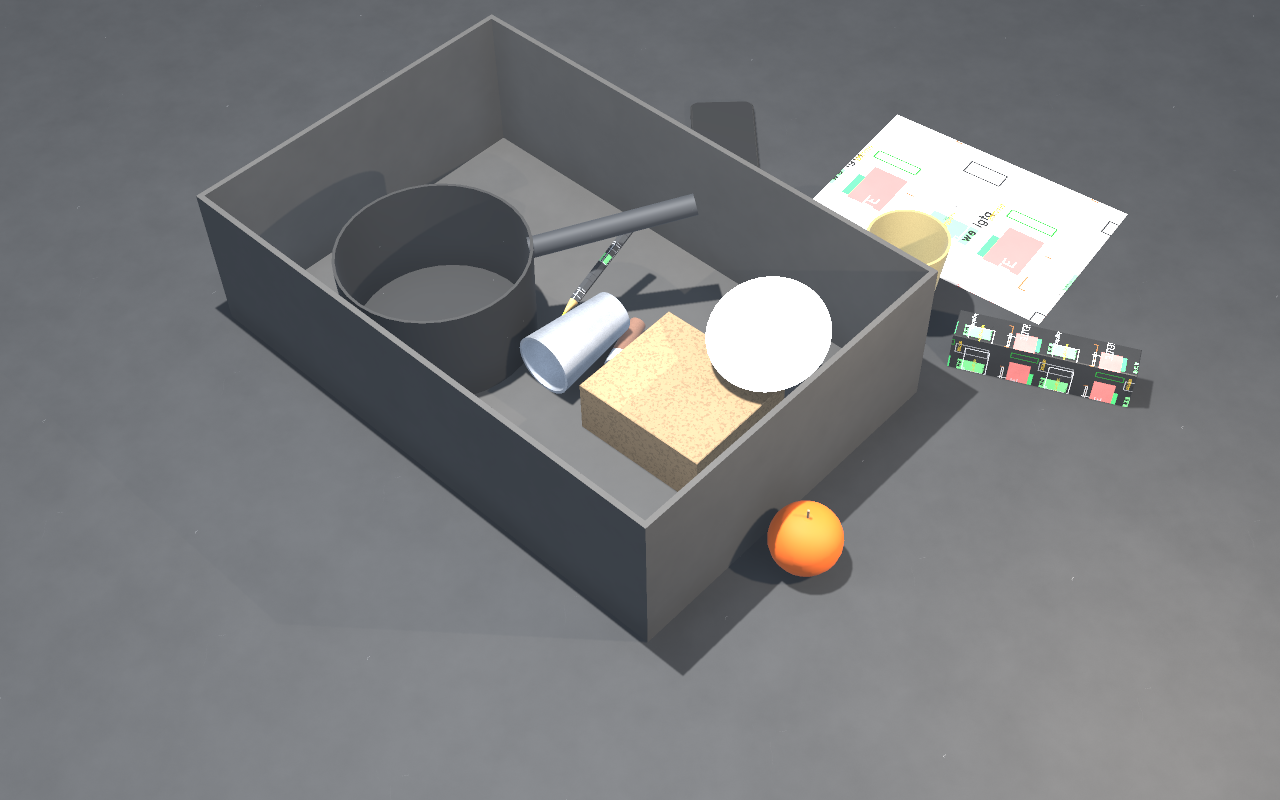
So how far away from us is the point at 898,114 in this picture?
1.89m
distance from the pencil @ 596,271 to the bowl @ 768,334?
0.20m
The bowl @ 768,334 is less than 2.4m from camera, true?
yes
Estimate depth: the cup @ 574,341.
1.57m
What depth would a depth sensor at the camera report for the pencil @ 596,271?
1.62m
